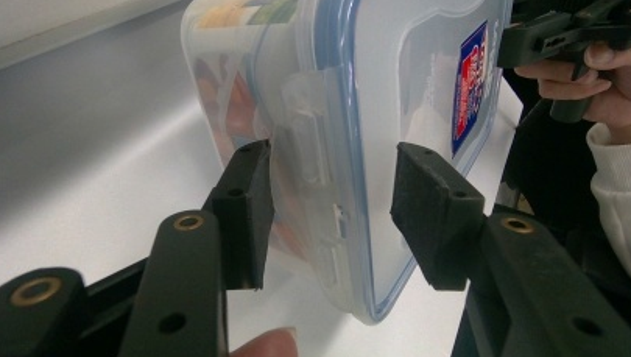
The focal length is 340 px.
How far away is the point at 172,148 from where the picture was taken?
0.158 m

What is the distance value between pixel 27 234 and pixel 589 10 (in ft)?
0.978

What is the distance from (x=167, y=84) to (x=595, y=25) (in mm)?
243

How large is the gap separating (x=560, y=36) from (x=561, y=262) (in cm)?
19.6

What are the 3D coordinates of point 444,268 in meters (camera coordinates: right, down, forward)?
(0.031, 0.022, 0.082)

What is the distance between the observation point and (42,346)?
0.154ft

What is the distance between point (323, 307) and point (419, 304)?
78 mm

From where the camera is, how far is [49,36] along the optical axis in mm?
131

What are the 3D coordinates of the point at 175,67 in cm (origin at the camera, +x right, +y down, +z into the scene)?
(-7.1, -5.6, 17.0)

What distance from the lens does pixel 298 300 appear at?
0.173 metres

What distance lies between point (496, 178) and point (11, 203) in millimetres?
354

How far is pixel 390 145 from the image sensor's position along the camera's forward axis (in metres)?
0.123

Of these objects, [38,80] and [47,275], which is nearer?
[47,275]

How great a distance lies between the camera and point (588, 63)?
21.8 centimetres

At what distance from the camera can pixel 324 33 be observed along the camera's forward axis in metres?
0.082

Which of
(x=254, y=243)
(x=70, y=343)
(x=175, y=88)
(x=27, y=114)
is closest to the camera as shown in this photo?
(x=70, y=343)

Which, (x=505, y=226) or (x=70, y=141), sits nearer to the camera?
(x=505, y=226)

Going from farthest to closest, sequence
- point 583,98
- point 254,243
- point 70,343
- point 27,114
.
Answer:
point 583,98
point 27,114
point 254,243
point 70,343

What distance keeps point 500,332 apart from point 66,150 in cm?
15.7

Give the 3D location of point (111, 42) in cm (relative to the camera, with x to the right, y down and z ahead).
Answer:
(-9.5, -6.3, 15.5)

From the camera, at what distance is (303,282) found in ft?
0.582

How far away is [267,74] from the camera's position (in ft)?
0.327

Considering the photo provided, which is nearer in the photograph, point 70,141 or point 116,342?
point 116,342
